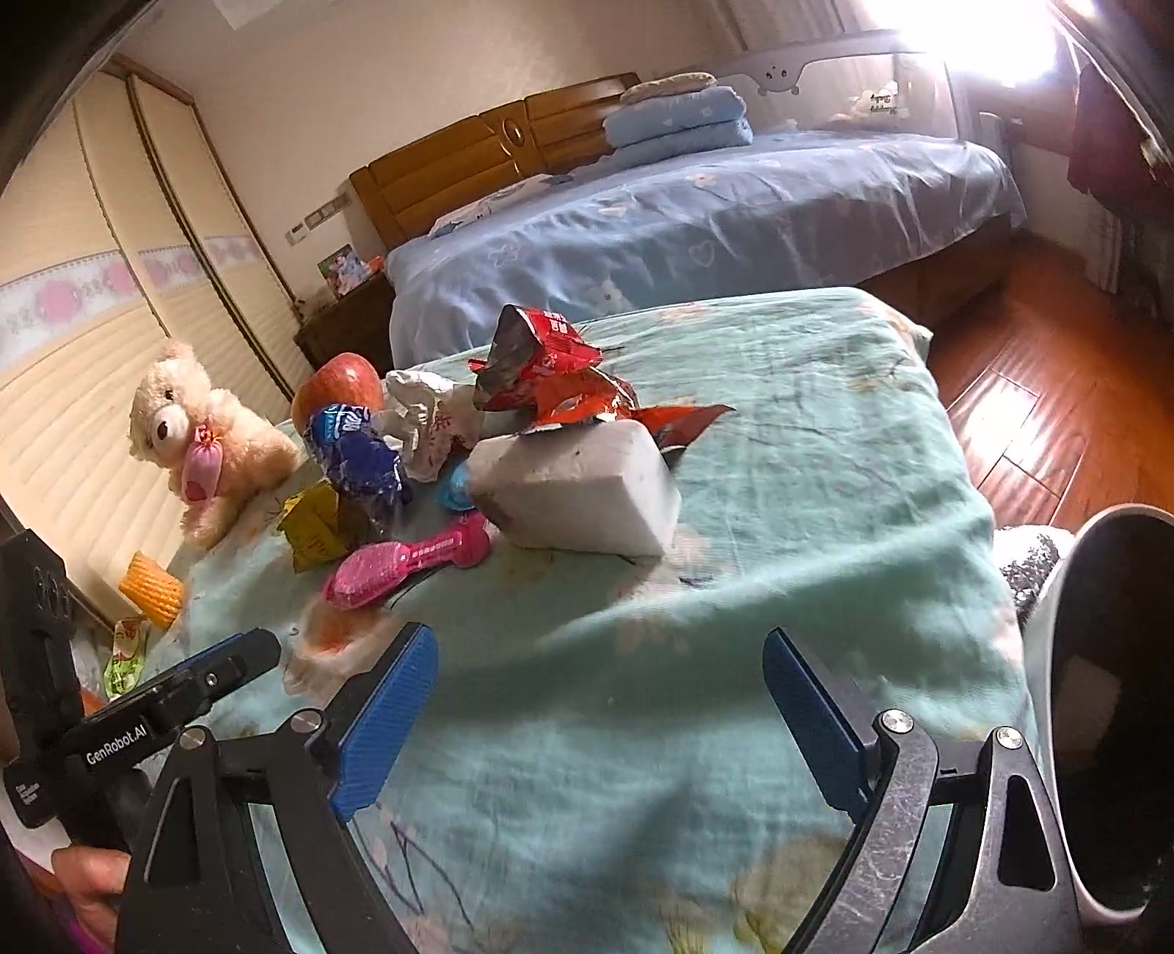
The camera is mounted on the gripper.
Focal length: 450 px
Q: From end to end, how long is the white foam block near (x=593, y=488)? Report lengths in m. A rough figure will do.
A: 0.08m
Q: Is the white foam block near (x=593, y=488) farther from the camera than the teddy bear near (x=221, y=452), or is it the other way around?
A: The teddy bear
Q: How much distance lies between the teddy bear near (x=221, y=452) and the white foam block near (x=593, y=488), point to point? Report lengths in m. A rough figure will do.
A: 0.45m
